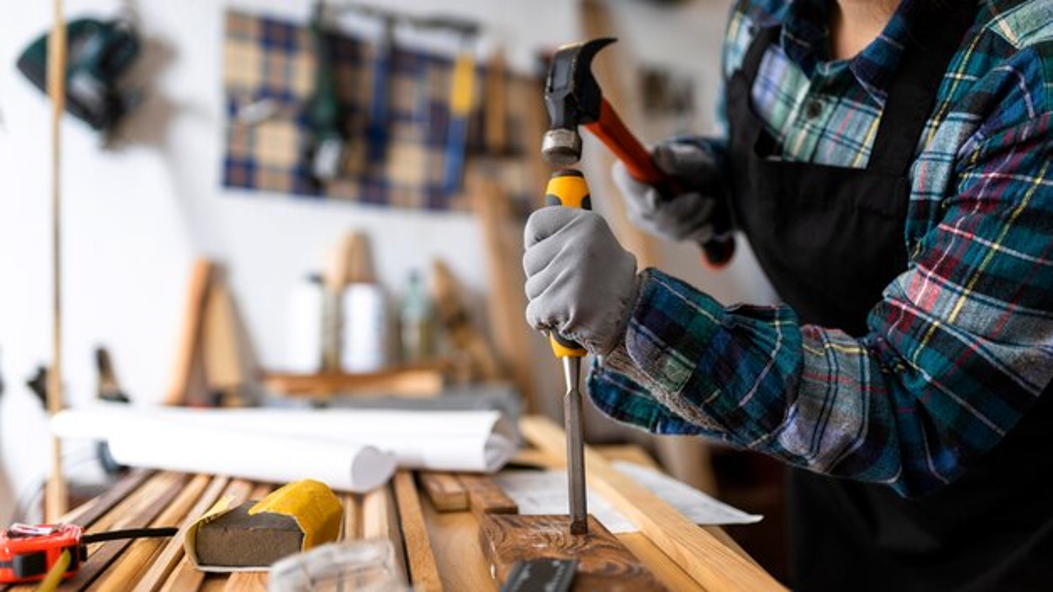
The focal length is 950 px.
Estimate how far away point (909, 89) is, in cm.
80.9
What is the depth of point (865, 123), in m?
0.849
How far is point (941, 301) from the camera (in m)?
0.683
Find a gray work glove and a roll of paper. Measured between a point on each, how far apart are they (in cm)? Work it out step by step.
Gray work glove: at (577, 278), depth ≈ 64.2 cm
Roll of paper: at (325, 428), depth ≈ 91.6 cm
Difference across the image ≈ 26.8 cm
Depth difference = 91.6 - 64.2 = 27.4 cm
Straight-line distance = √(difference across the image² + depth difference²) = √(26.8² + 27.4²) = 38.3 cm
